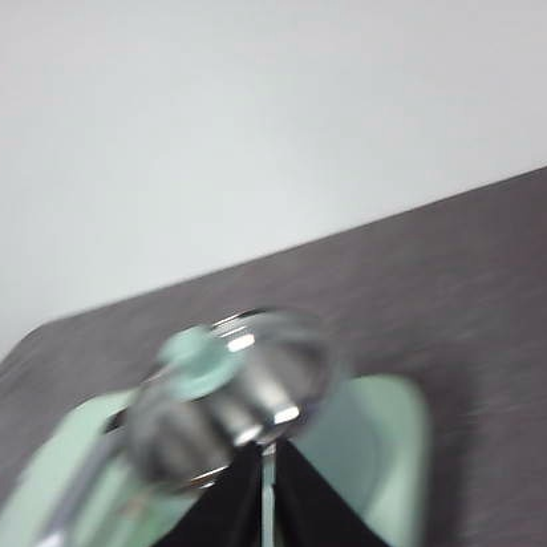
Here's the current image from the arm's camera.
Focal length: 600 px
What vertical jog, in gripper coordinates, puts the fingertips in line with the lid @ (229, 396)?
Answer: down by 11.3 cm
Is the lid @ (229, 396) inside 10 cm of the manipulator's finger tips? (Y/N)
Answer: N
